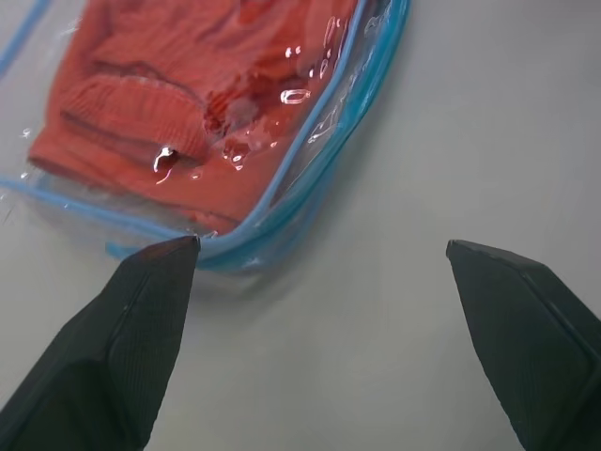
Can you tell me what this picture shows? A clear plastic pouch with blue edging and an orange-red fabric item inside lies on a plain grey surface, with two dark gripper fingers in the lower corners.
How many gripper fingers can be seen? There are two gripper fingers.
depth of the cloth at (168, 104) 0.173 m
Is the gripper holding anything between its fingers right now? No, nothing.
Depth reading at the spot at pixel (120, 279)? 0.069 m
